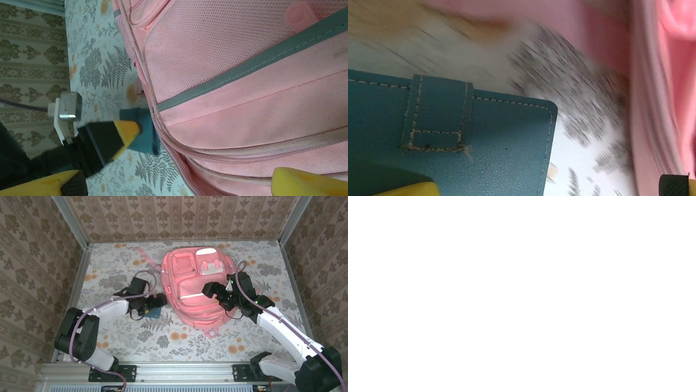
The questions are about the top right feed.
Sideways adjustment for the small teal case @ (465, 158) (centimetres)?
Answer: left: 3.5
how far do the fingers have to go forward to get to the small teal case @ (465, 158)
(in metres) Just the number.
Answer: 0.008
